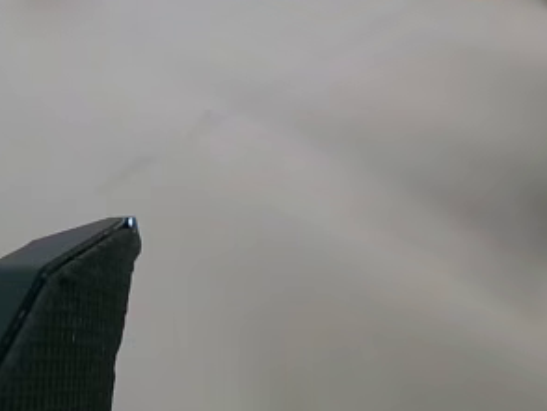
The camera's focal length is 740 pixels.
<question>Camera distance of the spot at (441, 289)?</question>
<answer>roughly 26.1 cm</answer>
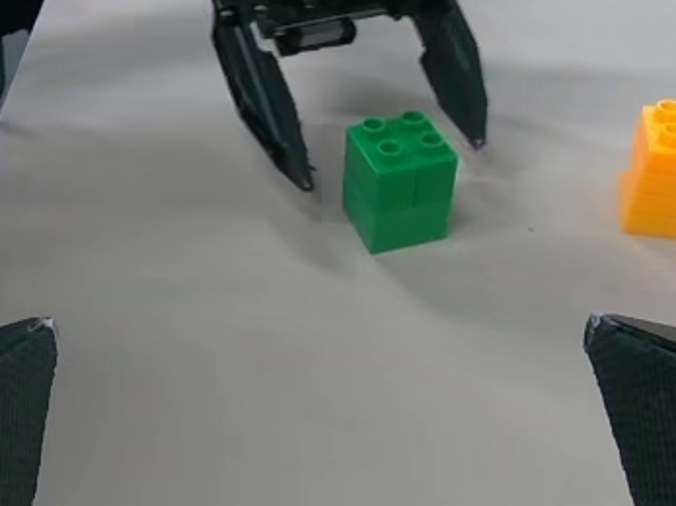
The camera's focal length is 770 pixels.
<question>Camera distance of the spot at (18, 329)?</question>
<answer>roughly 9.1 cm</answer>
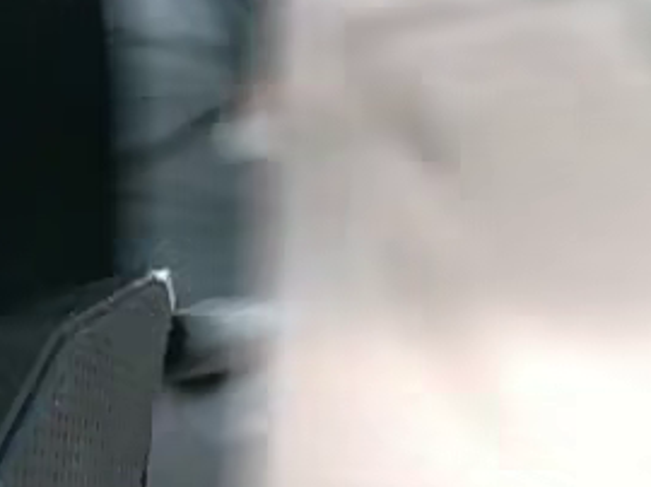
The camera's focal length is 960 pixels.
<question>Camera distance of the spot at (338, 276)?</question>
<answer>roughly 22.4 cm</answer>
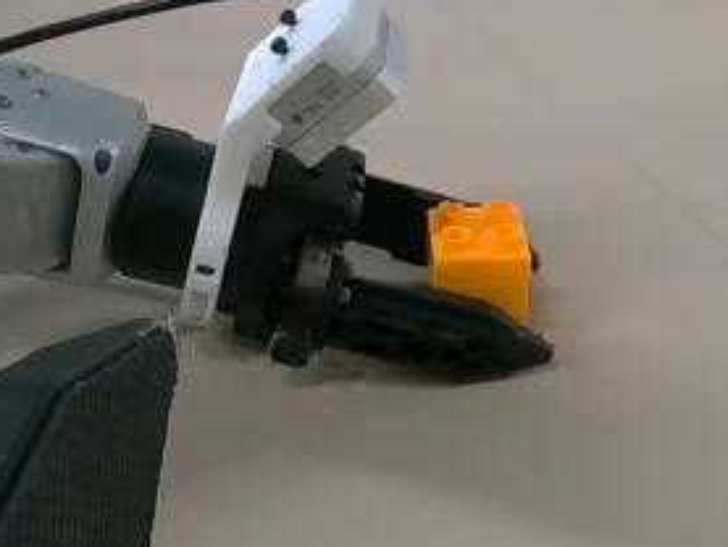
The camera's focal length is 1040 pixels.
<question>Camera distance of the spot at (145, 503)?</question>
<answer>roughly 9.3 cm</answer>
